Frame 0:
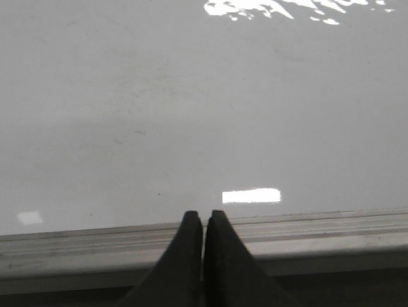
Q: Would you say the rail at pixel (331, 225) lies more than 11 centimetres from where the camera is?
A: Yes.
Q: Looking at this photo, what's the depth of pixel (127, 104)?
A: 18.0 centimetres.
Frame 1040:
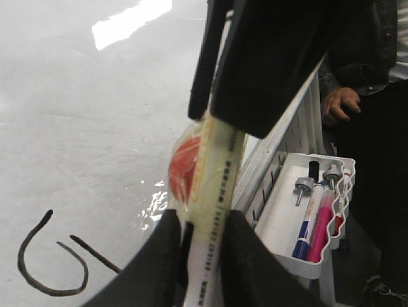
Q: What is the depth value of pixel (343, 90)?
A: 92.7 centimetres.
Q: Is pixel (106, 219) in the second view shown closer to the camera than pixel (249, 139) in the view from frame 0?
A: No.
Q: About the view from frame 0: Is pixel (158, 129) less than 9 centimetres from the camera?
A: No.
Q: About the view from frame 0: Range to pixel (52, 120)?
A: 17.9 centimetres.
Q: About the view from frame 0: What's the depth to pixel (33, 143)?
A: 17.8 centimetres.
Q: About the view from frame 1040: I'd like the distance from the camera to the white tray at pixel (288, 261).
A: 40.9 centimetres.
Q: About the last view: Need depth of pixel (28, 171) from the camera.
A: 21.0 centimetres.
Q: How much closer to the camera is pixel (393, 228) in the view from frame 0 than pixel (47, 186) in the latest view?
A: 3.7 centimetres.
